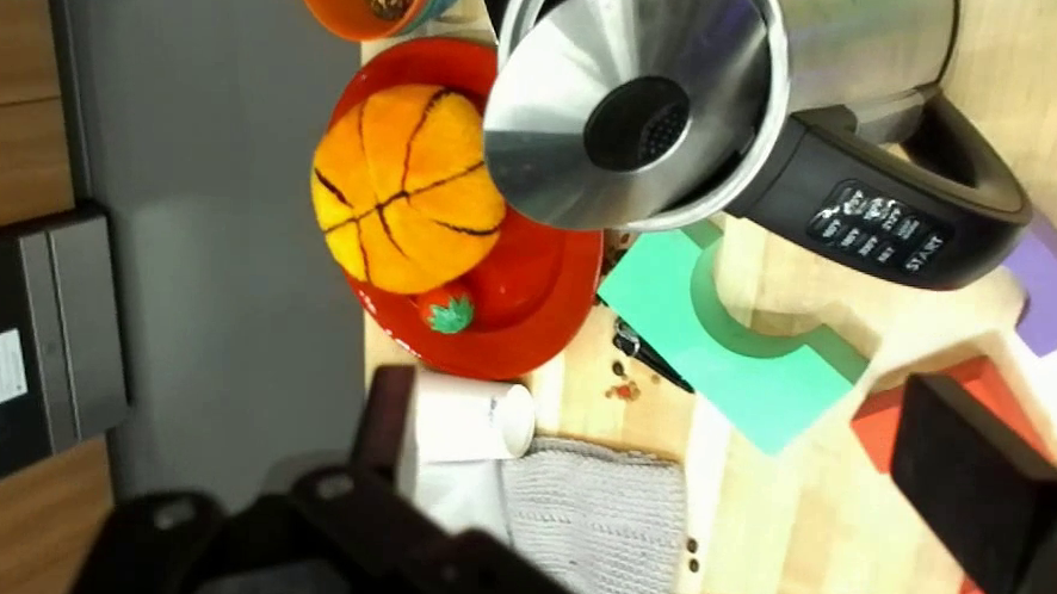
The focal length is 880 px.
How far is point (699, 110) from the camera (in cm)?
29.9
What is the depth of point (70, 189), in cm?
261.0
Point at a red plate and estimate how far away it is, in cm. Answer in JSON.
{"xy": [531, 282], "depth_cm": 63.9}
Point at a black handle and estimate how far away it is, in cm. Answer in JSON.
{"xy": [919, 222], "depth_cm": 30.6}
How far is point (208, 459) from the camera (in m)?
2.777
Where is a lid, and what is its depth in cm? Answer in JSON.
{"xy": [626, 97], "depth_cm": 29.4}
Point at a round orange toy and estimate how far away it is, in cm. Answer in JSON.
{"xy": [409, 206], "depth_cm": 56.5}
